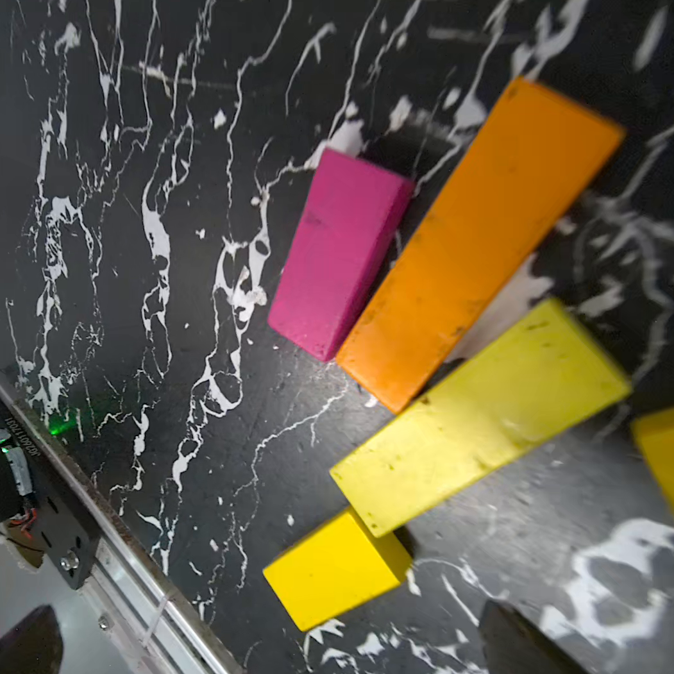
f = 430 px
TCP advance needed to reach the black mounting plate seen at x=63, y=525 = 7 in
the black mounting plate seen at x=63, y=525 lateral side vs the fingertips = Left
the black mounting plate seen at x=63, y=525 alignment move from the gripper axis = 6 in to the left, 5 in down
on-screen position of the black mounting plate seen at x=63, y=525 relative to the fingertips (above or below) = Above
